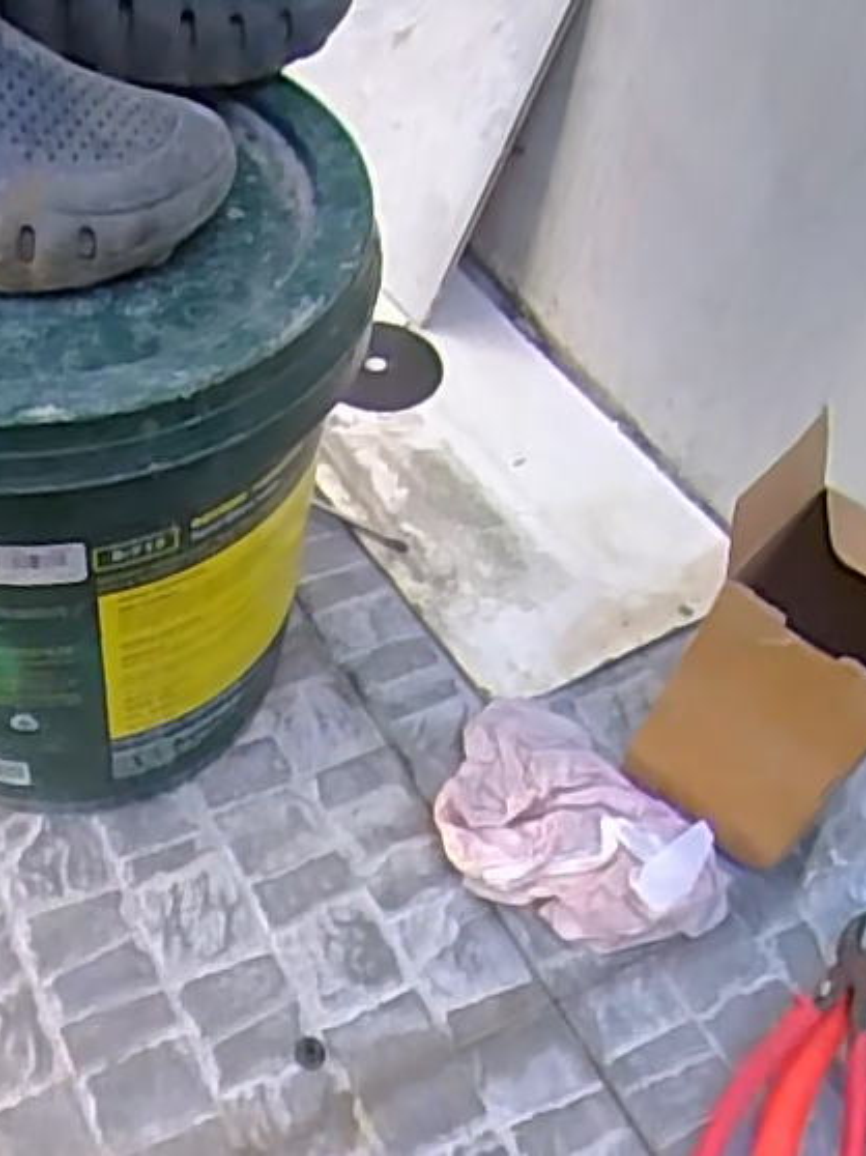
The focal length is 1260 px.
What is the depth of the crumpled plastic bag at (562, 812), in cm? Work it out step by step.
Edges: (452, 773), (727, 914)
Real span ≈ 17.2 cm
Apparent span = √((727 - 452)² + (914 - 773)²) = 309 px
Distance from the camera = focal length × real span / apparent span = 1260 × 17.2 / 309 = 70.1 cm
